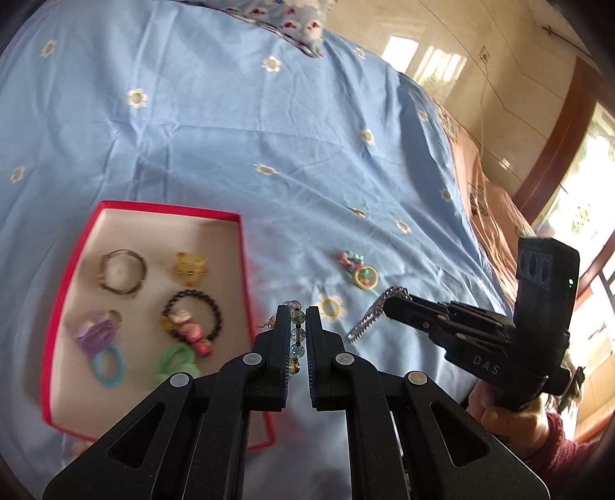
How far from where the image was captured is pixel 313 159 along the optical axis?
0.535 meters

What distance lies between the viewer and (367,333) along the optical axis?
0.283 metres

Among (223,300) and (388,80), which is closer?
(223,300)

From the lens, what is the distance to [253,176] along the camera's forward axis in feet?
1.415

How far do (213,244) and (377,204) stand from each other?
0.411 metres

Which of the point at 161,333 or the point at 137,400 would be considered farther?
the point at 161,333

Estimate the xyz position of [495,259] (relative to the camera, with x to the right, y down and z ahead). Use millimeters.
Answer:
(857, 26, 753)

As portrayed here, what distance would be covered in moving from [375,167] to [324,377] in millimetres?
649

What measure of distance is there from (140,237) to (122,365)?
16.7cm

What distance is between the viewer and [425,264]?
427 mm

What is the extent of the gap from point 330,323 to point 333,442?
14.5cm

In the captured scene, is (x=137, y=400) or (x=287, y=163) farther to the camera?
(x=287, y=163)

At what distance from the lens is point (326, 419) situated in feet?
0.605

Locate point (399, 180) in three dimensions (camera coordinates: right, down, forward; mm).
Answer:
(313, -218, 647)

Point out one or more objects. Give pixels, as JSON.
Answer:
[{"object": "tiled floor", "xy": [480, 77]}, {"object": "glass bead bracelet", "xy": [298, 332]}, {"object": "red box", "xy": [238, 246]}, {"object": "small gold ring", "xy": [358, 212]}, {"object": "yellow ring", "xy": [359, 271]}]

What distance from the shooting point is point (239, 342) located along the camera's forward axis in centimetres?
22.6

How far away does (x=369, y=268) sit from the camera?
0.353m

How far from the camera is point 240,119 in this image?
1.523ft
